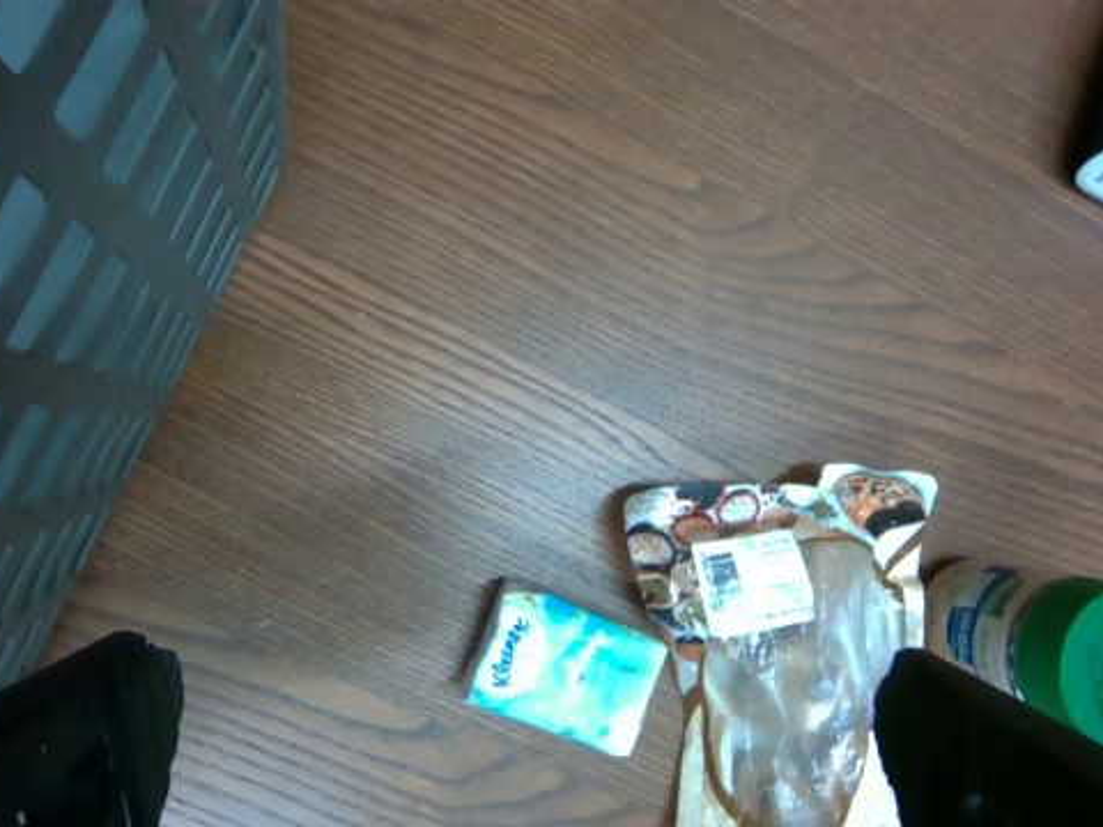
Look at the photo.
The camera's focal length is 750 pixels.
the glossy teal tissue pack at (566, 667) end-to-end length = 0.075 m
